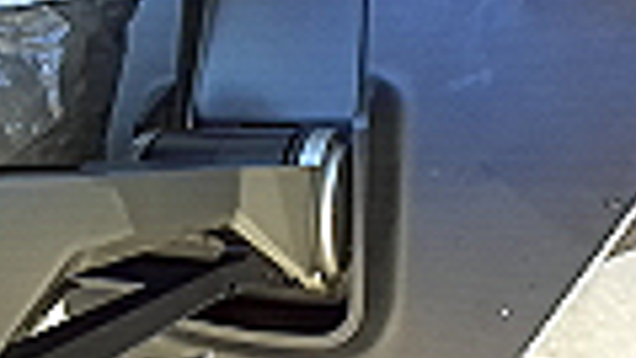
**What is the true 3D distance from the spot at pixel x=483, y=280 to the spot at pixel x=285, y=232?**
18.3 centimeters

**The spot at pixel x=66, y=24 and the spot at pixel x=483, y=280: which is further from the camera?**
the spot at pixel x=483, y=280

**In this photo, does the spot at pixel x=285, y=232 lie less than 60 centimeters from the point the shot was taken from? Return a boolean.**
true

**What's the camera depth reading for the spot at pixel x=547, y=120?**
39.6 centimeters

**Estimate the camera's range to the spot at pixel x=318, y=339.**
41.1 centimeters

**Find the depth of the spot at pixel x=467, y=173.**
40.4 centimeters

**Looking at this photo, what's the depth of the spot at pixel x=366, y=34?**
43.8 centimeters

